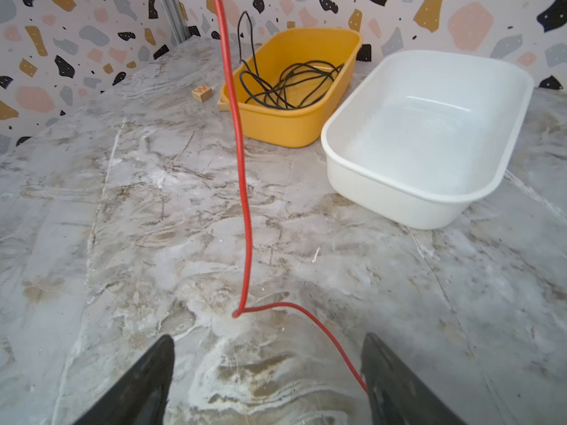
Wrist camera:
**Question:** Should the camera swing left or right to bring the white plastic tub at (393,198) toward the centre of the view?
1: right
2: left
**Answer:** 1

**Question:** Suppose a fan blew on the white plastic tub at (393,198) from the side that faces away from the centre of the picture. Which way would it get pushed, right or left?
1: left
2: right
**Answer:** 1

